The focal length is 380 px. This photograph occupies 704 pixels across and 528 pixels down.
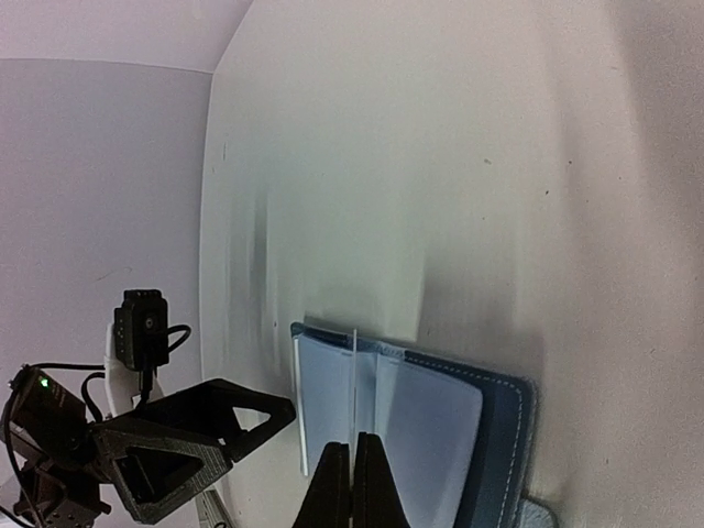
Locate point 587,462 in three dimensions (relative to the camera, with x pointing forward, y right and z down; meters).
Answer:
(0.078, 0.066, 0.054)

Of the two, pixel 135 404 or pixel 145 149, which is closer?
pixel 135 404

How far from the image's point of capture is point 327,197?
8.01 inches

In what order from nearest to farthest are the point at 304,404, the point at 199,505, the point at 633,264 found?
the point at 633,264 → the point at 304,404 → the point at 199,505

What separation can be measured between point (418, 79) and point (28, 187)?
1.984ft

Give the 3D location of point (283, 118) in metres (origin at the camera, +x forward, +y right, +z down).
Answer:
(0.265, -0.045, -0.109)

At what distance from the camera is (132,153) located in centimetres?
53.3

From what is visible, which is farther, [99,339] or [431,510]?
[99,339]

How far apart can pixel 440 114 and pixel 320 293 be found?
0.385ft

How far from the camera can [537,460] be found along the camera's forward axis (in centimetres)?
9.2

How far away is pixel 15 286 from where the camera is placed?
42.6 centimetres

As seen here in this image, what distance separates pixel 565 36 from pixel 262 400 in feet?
0.844

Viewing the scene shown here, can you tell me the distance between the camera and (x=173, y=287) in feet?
1.851

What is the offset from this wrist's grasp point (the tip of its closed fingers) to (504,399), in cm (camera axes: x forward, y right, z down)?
(0.5, 4.7, -1.3)

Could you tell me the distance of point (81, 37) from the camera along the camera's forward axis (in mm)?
416

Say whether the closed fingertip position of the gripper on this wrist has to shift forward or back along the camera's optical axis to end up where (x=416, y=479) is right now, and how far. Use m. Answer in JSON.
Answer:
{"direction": "forward", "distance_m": 0.030}

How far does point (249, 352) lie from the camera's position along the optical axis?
0.330m

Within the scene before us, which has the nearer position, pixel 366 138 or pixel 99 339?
pixel 366 138

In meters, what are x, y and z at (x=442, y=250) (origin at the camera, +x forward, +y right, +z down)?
(0.130, 0.035, -0.005)

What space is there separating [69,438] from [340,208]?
0.844 feet

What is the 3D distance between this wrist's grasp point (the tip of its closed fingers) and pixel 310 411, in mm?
113

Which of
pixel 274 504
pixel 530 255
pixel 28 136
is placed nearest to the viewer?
pixel 530 255

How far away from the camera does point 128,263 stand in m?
0.527

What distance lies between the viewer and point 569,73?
0.084 metres

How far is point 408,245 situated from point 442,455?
7.9cm

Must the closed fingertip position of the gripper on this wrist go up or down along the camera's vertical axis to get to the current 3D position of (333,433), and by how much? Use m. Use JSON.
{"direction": "down", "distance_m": 0.031}

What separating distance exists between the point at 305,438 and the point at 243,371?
154 mm
